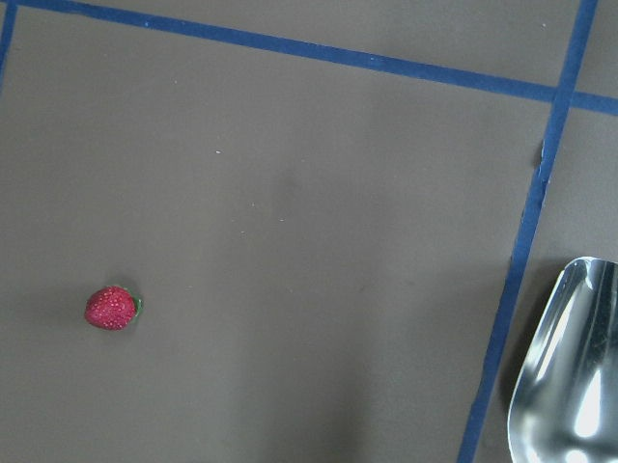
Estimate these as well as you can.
The picture puts the spot at pixel <312, 139> at a depth of 30.5 cm.
The picture puts the spot at pixel <173, 153> at a depth of 32.1 cm.
The picture puts the spot at pixel <311, 310> at a depth of 30.9 cm.
The picture puts the spot at pixel <564, 192> at a depth of 28.0 cm.
The picture puts the spot at pixel <66, 57> at a depth of 33.2 cm.
The picture puts the spot at pixel <182, 104> at a depth of 31.9 cm.
The straight-line distance between the spot at pixel <407, 102> and the spot at pixel <564, 192> is 11.4 cm.
